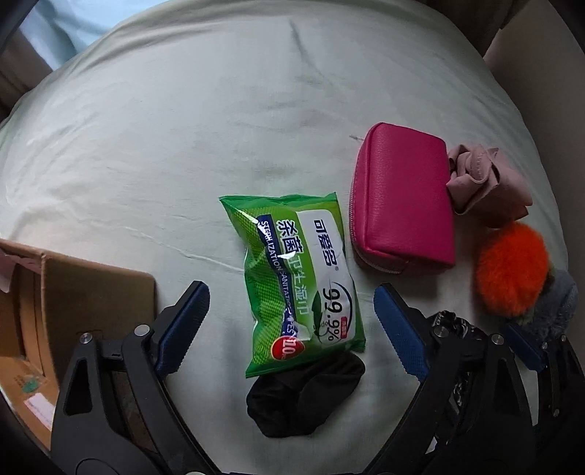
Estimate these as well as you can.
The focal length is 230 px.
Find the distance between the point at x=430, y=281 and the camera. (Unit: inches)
around 6.2 inches
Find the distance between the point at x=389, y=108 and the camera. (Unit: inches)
around 7.8 inches
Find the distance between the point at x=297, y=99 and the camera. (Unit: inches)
around 7.6 inches
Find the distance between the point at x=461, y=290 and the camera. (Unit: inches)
around 6.2 inches
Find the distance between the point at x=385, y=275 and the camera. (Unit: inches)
around 6.2 inches
